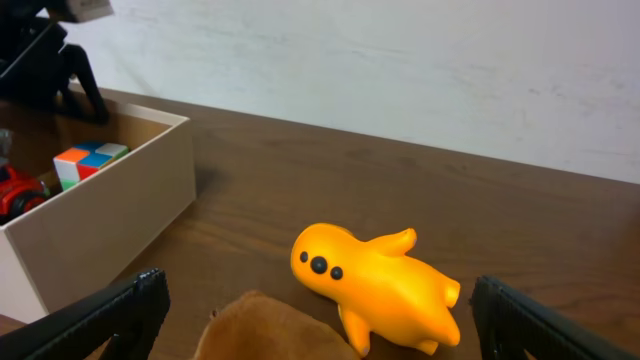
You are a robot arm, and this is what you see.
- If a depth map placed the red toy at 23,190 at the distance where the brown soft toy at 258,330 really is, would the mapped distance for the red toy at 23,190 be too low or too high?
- too low
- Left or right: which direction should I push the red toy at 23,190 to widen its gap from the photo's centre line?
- left
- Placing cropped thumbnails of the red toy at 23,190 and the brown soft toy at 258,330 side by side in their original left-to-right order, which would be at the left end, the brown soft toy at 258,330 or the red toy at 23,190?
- the red toy
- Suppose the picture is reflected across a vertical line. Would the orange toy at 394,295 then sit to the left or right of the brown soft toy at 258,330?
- left
